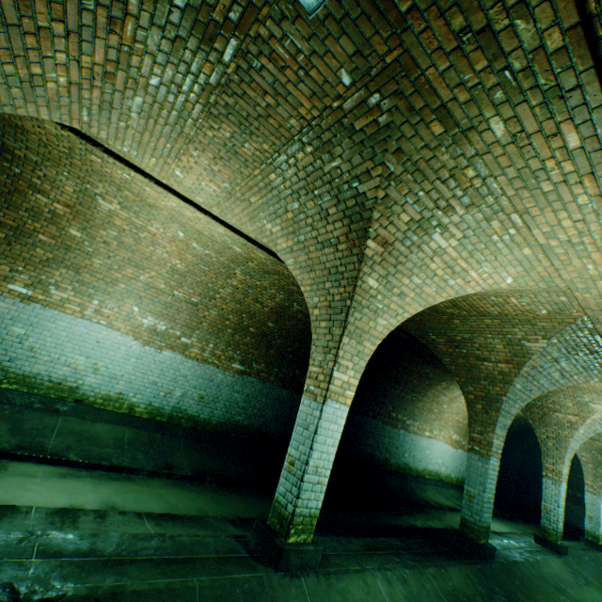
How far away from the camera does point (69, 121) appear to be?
3377 millimetres

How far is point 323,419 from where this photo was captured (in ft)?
12.7

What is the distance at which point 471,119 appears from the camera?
244 centimetres

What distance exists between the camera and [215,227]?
19.0ft

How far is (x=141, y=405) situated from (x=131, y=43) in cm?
688

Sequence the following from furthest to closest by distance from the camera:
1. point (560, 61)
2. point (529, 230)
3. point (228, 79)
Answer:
point (529, 230) → point (228, 79) → point (560, 61)

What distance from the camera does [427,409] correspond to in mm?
13469

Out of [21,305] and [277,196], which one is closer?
[277,196]

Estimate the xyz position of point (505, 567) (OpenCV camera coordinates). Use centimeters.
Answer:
(409, 533, 602)

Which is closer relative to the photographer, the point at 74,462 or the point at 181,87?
the point at 181,87

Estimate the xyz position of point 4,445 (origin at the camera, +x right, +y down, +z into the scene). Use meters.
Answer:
(-4.73, 2.30, 4.79)

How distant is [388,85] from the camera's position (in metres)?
2.47

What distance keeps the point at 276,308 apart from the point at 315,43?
6.52 meters

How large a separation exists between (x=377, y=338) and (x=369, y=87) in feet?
9.81

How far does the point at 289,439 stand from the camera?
30.8ft

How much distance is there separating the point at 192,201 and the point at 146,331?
3564mm

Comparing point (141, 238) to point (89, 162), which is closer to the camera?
point (89, 162)

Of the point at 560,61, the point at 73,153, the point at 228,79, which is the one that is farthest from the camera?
the point at 73,153

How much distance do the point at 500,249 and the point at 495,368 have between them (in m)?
3.86

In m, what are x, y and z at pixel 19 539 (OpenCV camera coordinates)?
(-2.35, 1.99, 2.52)

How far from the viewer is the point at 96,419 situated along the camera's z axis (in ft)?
21.2

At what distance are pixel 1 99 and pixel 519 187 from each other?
4.85 metres

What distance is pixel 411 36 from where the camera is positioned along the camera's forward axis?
2051 millimetres
